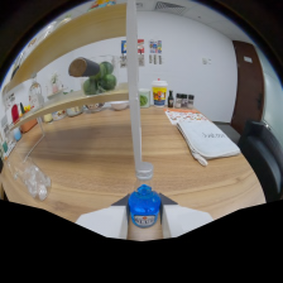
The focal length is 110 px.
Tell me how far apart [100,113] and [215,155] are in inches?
21.78

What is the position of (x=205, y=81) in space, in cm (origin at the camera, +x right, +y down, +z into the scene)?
(124.1, -118.6, 163.4)

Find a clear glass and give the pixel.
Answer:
(33, 180)

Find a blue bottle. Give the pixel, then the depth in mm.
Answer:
(144,205), 94 mm

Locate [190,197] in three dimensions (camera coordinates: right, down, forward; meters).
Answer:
(0.088, 0.101, 0.169)

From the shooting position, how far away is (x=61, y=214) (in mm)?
128

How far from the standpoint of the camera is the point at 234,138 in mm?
1688

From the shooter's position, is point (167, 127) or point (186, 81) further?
point (186, 81)

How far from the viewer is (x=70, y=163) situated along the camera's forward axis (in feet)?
0.800

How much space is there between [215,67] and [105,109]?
7.572 feet

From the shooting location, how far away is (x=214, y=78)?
1575 mm

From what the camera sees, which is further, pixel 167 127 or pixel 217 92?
pixel 217 92

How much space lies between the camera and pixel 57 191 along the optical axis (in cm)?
16.9

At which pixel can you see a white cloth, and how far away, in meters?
[205,140], 0.279 meters

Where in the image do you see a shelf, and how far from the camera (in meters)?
[70, 104], 0.130 meters

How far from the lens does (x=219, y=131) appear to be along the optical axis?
326mm

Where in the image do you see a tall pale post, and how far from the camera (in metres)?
[133,82], 0.117 metres

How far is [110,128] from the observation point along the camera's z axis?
39.4cm

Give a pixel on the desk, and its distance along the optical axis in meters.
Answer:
(95, 158), 0.262 meters

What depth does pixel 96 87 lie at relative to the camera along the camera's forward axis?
123mm

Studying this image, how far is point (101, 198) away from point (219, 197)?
0.226 m

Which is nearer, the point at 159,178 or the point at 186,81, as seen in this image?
the point at 159,178

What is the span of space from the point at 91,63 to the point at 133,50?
0.051m
